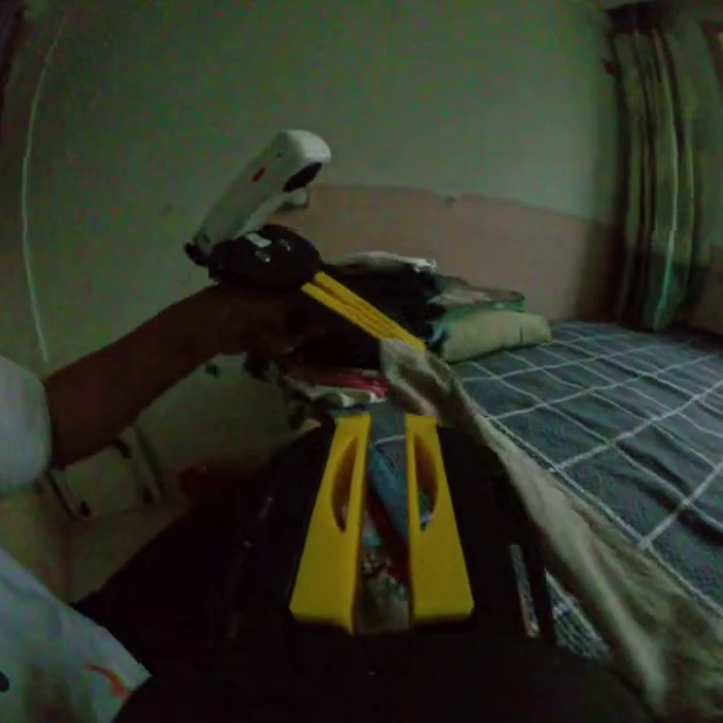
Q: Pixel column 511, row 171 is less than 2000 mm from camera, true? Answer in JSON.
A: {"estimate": true}
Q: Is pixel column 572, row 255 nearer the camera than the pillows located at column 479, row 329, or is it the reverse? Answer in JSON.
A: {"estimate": "pillows located at column 479, row 329"}
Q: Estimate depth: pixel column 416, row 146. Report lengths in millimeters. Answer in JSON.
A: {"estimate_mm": 1089}
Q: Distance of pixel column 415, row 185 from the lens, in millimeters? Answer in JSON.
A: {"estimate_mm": 1137}
